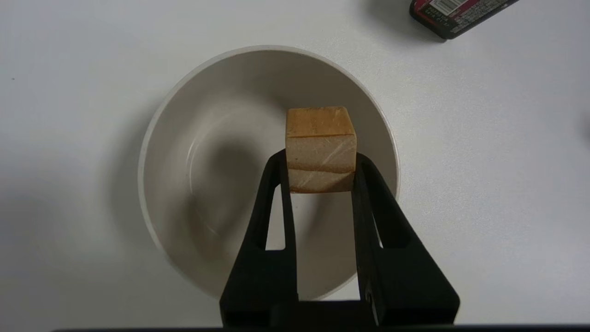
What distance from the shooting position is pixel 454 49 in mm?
219

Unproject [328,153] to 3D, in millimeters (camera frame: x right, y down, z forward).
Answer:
(13, -4, 104)

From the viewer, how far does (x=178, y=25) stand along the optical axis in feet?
0.58

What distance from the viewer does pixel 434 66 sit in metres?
0.21

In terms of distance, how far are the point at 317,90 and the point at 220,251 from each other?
10.6cm

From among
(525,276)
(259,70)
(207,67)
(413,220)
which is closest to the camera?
(207,67)

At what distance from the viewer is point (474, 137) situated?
222 millimetres

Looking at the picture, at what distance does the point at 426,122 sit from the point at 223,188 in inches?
5.84

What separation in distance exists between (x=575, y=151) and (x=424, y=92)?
0.15 metres

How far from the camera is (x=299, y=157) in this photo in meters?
0.10

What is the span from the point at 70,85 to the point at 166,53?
55 mm

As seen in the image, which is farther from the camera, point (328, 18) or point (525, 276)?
point (525, 276)

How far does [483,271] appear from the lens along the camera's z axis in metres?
0.22

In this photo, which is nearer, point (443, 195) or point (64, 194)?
point (64, 194)

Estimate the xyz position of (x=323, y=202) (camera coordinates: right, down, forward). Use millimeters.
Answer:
(20, 24, 186)

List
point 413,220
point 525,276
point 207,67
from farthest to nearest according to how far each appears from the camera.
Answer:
point 525,276
point 413,220
point 207,67

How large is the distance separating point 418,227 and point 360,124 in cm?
9.9

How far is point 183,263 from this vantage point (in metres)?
0.13

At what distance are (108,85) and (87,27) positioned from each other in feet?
0.11

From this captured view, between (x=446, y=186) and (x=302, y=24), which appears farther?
(x=446, y=186)

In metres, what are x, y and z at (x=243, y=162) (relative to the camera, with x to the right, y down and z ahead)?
(-0.029, -0.001, 0.180)

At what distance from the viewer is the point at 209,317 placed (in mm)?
178

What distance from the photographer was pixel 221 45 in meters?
0.18
